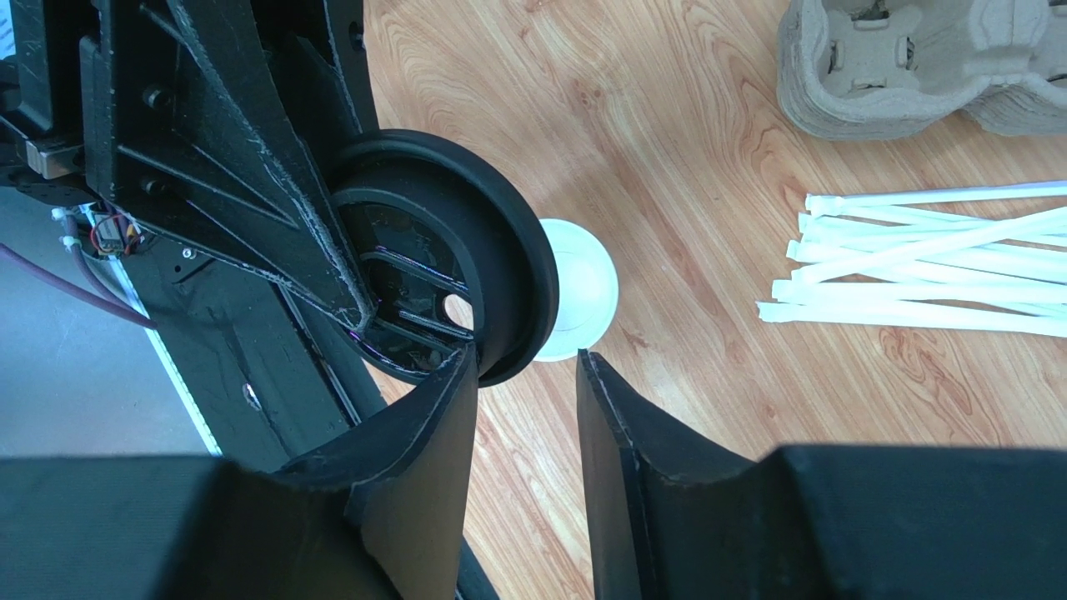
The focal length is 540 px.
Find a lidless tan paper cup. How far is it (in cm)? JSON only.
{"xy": [583, 294], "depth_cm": 33.6}
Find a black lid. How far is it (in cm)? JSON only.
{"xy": [438, 262], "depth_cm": 15.5}
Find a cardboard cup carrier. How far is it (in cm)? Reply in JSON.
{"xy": [902, 57], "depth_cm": 33.6}
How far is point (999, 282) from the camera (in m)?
0.369
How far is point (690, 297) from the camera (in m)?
0.411
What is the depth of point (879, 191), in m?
0.387
